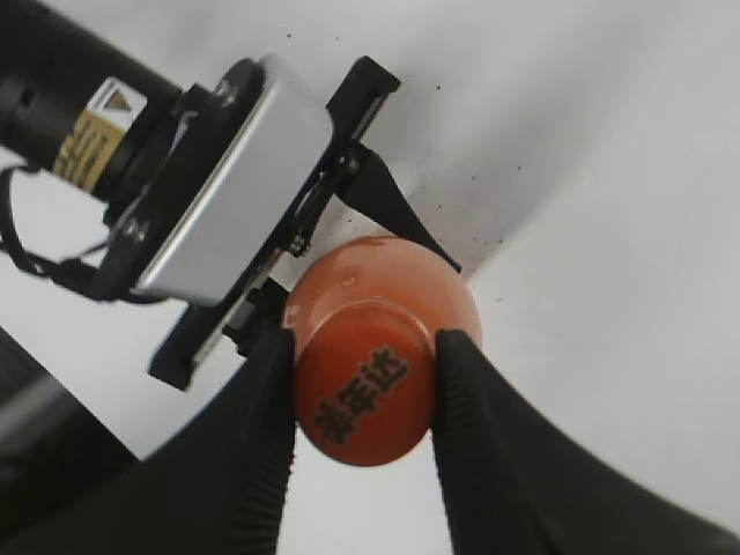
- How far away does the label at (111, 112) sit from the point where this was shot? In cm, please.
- 19.4cm
